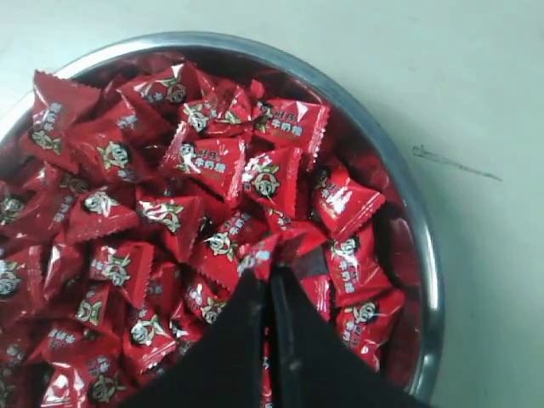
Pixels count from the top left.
<question>How far is point x=334, y=286 from where the picture was taken?
(A) 18.9 centimetres
(B) 32.7 centimetres</question>
<answer>(A)</answer>
<question>What's the range from the camera to point x=134, y=297?
(A) 10.4 centimetres
(B) 19.2 centimetres</question>
<answer>(B)</answer>
<question>How much distance separates the camera from point x=535, y=41?
(A) 30.7 centimetres
(B) 72.1 centimetres
(C) 20.1 centimetres
(D) 47.1 centimetres</question>
<answer>(C)</answer>
<question>Compare the depth of point x=237, y=312 and point x=342, y=22. Which is farther?
(A) point x=237, y=312
(B) point x=342, y=22</question>
<answer>(B)</answer>
<question>How far into the scene is point x=70, y=150, counting from the camera?
(A) 11.3 centimetres
(B) 19.7 centimetres</question>
<answer>(B)</answer>
